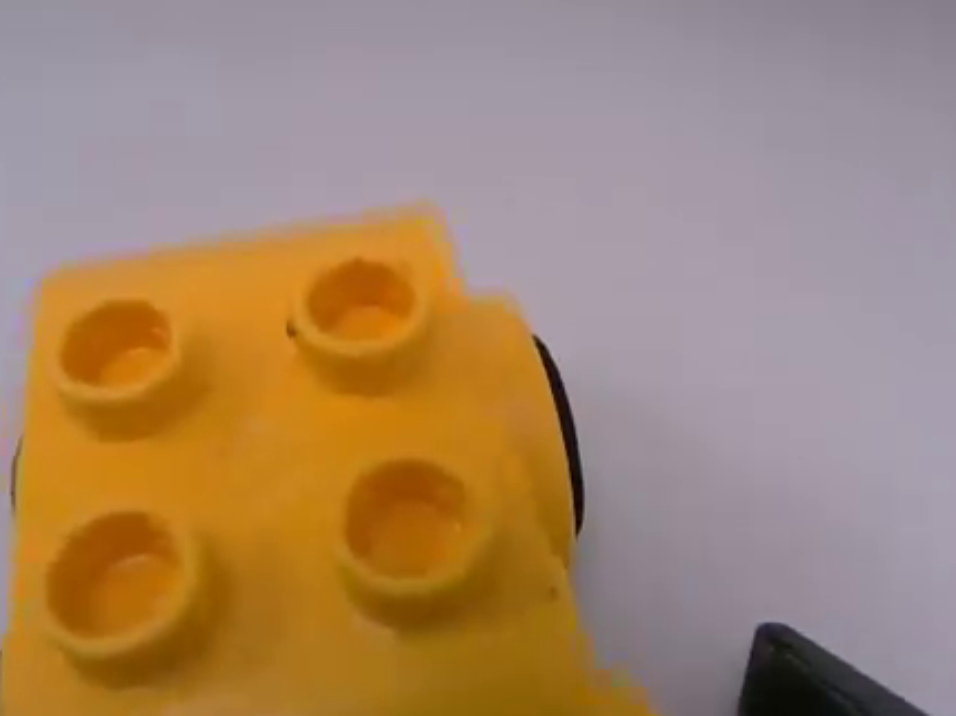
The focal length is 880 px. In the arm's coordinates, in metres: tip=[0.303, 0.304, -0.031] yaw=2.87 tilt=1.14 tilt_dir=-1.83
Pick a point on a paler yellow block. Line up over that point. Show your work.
Paler yellow block: pixel (296, 654)
Going straight down, the gripper lands at: (407, 679)
Offset right in the picture ≈ -0.007 m
Offset up in the picture ≈ -0.010 m, after correcting for the viewing angle (in raw pixels, the point is above the landing spot)
Picture right, in the arm's axes = (cos(yaw), sin(yaw)) = (cos(2.87), sin(2.87)) = (-0.963, 0.268)
Picture up, in the arm's axes = (-sin(yaw), cos(yaw)) = (-0.268, -0.963)
Move = offset right · picture right + offset up · picture up = -0.007 · (-0.963, 0.268) + (-0.010) · (-0.268, -0.963) = (0.009, 0.008) m
Target = tip + move = (0.303, 0.304) + (0.009, 0.008) = (0.312, 0.312) m
Length of the move = √(0.009² + 0.008²) = 0.012 m
Lined up to begin with (within 0.02 m)? 0.012 < 0.02, so yes
